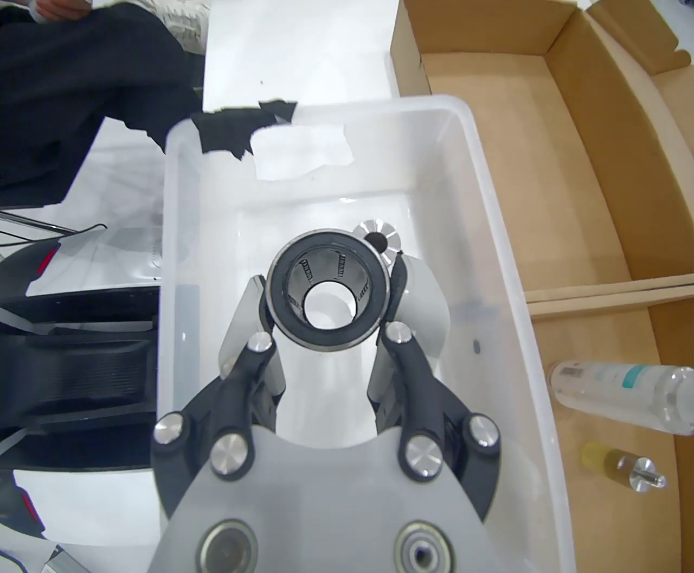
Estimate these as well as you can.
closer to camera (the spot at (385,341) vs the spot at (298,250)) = The spot at (385,341).
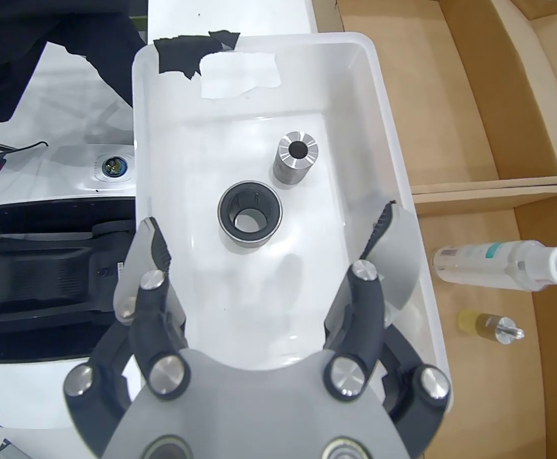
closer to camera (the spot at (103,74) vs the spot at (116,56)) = The spot at (116,56).
